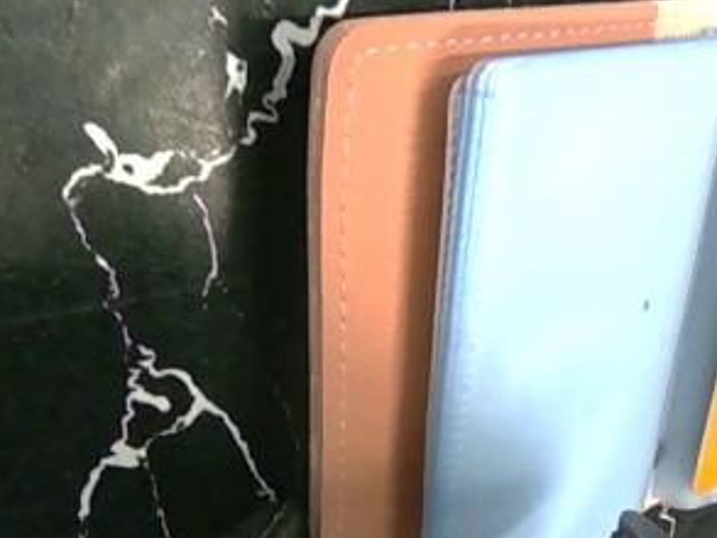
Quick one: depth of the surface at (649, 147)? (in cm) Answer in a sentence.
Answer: I'd estimate 13.7 centimetres.
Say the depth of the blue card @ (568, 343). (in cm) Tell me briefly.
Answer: Estimated at 14.2 centimetres.
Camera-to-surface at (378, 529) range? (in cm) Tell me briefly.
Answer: About 14.0 centimetres.
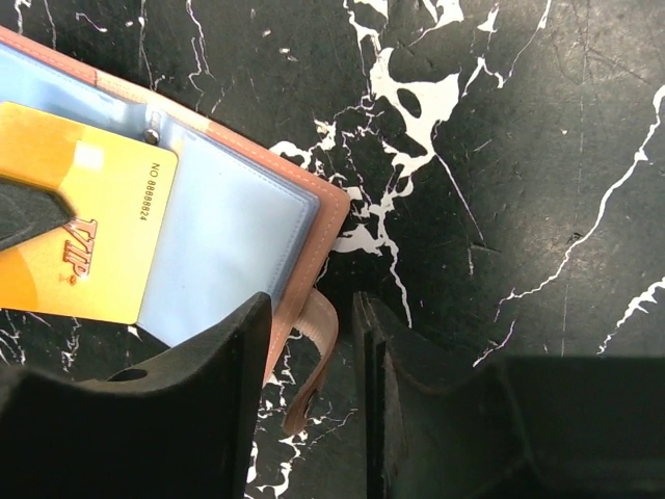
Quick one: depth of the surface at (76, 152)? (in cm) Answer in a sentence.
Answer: I'd estimate 13.8 centimetres.
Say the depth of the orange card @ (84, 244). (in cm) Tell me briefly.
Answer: Estimated at 15.6 centimetres.
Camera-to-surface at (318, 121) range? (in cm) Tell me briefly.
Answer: About 13.4 centimetres.
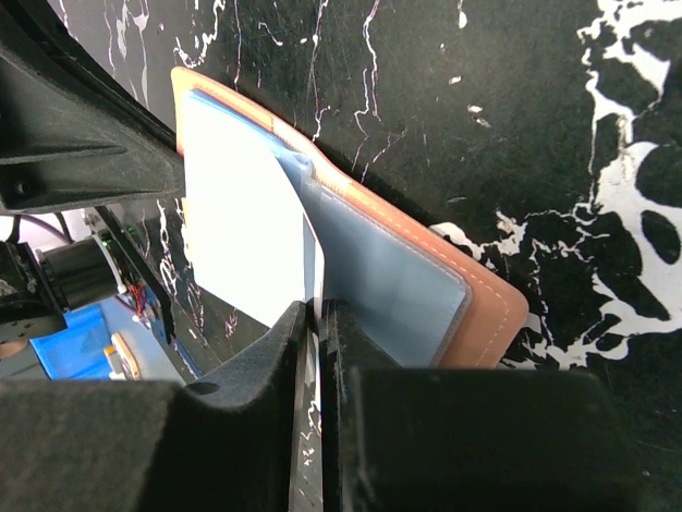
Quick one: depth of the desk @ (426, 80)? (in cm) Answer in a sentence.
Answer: I'd estimate 9.8 centimetres.
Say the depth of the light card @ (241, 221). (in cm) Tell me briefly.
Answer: Estimated at 16.9 centimetres.
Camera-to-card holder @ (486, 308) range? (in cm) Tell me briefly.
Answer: About 10.5 centimetres.
